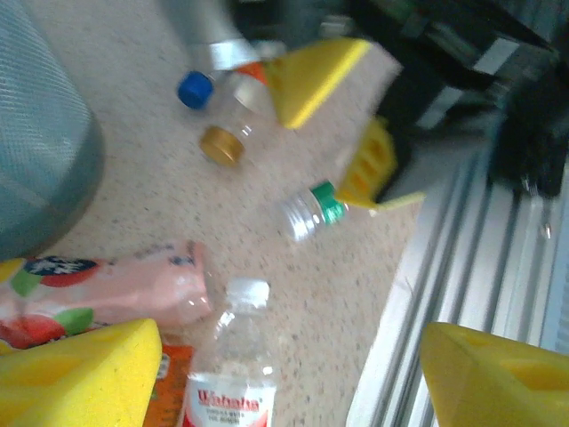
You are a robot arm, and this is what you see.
Would shifting the gripper slightly rightward, as seen by the camera, bring it nearer to the pink bottle @ (x=116, y=288)?
=> no
After an up-down flip of the picture, where would the pink bottle @ (x=116, y=288) sit relative to the gold-capped bottle @ (x=220, y=145): right or left?
=> left
Compared with the pink bottle @ (x=116, y=288), does the gold-capped bottle @ (x=220, y=145) have more room between it and the photo's top edge?
=> no
Suppose the picture is drawn on a screen starting at its top row. Which shows up first, the pink bottle @ (x=116, y=288) or the gold-capped bottle @ (x=220, y=145)?
=> the gold-capped bottle
